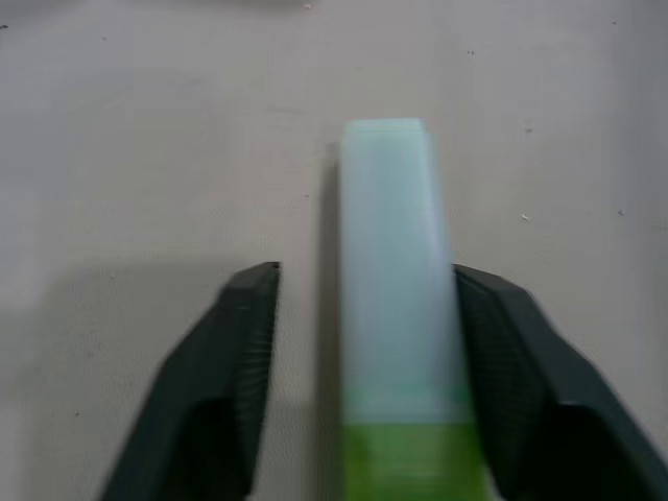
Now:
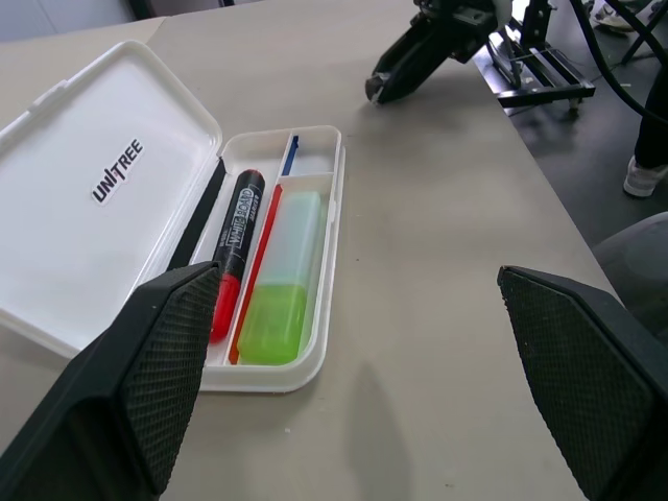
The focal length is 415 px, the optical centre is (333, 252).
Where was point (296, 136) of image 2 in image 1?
out of view
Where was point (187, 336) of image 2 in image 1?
on the gripper
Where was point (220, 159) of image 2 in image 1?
out of view
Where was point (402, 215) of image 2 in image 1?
out of view
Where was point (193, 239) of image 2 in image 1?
out of view
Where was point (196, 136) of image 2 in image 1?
out of view
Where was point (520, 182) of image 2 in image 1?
out of view
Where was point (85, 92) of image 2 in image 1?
out of view
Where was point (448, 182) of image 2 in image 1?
out of view
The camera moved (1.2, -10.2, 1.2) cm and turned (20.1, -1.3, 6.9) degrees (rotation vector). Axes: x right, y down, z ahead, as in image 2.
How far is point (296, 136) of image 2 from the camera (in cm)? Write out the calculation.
Same point in image 1: out of view, so can't triangulate
Depth ~ 30.7 cm
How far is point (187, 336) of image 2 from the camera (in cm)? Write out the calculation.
Same point in image 1: it moves with the camera, so can't triangulate
Depth ~ 7.9 cm
